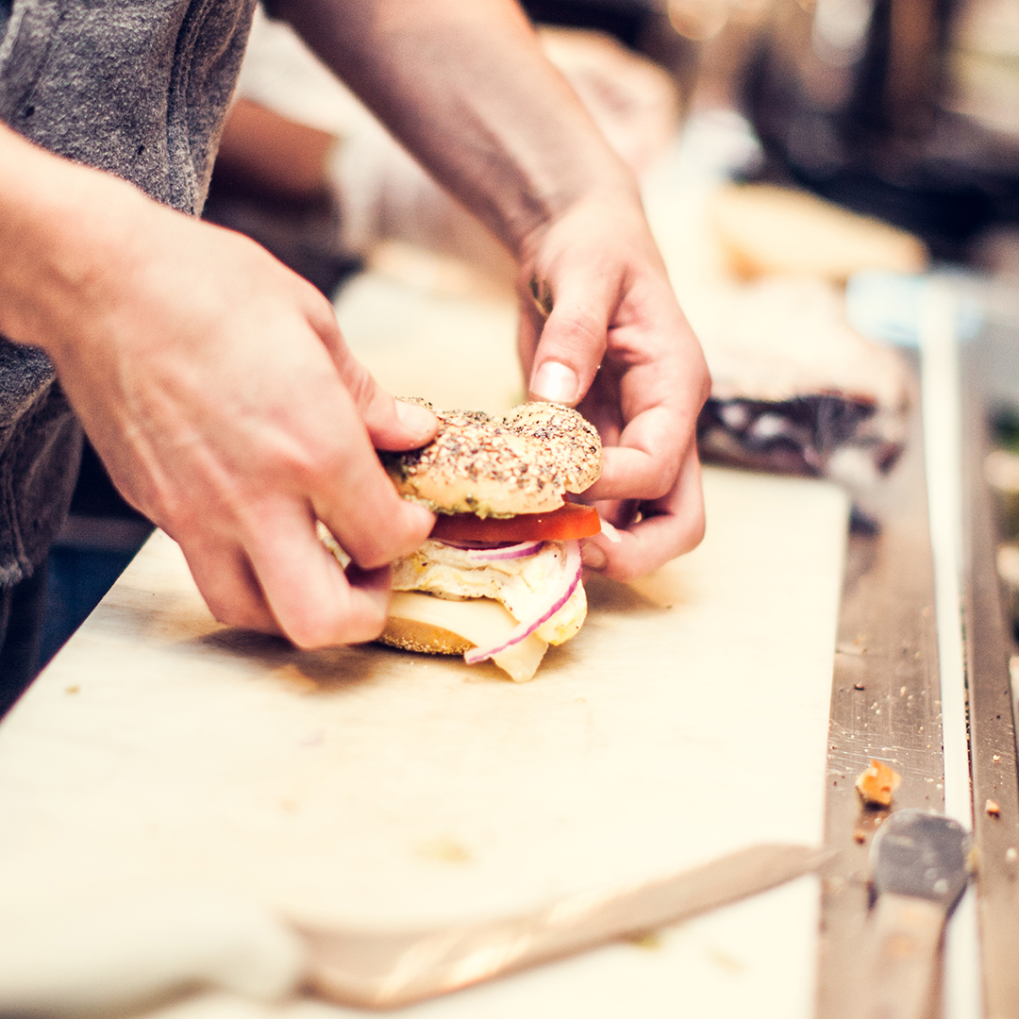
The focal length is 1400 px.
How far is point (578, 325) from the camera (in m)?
0.590
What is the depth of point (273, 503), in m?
0.476
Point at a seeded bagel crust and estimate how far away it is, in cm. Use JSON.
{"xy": [500, 461], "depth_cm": 53.2}
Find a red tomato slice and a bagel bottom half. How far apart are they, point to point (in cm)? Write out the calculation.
Red tomato slice: pixel (521, 525), depth: about 54.2 cm
Bagel bottom half: pixel (459, 629), depth: about 55.1 cm
Offset in the image plane: about 4.8 cm
Depth offset = 55.1 - 54.2 = 0.9 cm
Total distance = sqrt(offset in the image plane^2 + depth offset^2) = sqrt(4.8^2 + 0.9^2) = 4.9 cm
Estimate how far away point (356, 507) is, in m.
0.483
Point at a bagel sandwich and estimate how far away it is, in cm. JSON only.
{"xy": [495, 535], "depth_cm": 54.2}
